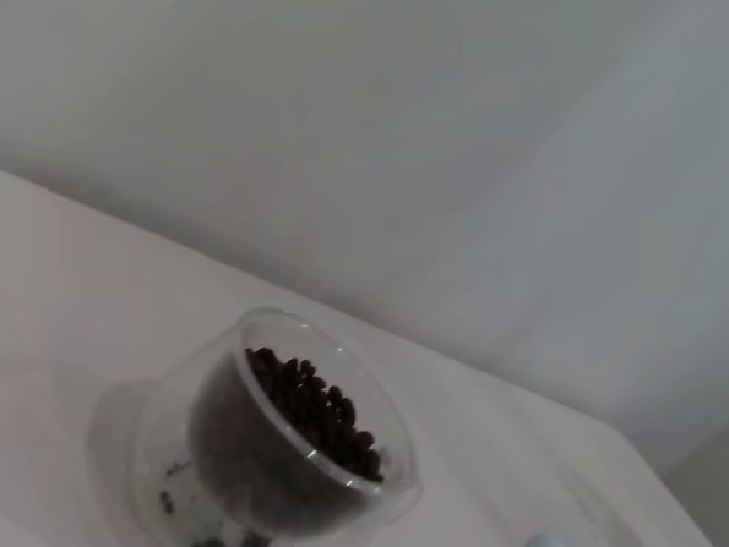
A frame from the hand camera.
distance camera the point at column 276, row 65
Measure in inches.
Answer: 16.8 in
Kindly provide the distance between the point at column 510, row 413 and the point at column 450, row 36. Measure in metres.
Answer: 0.364 m
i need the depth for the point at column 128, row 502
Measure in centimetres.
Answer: 27.9 cm
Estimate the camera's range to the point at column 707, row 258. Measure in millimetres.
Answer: 746 mm
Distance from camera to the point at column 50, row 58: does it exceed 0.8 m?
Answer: no
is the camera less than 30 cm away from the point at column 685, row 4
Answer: no
